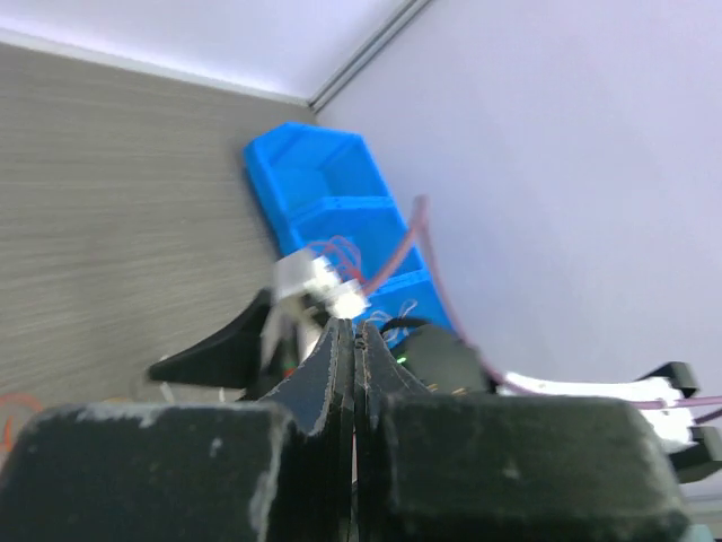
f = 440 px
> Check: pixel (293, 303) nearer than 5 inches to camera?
No
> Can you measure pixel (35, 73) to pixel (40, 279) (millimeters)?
About 290 millimeters
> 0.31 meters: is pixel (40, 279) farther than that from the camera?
Yes
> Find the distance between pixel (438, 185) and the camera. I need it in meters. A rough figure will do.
About 0.91 meters
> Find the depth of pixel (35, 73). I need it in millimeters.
About 561 millimeters
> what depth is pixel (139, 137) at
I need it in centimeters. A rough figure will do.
About 63 centimeters
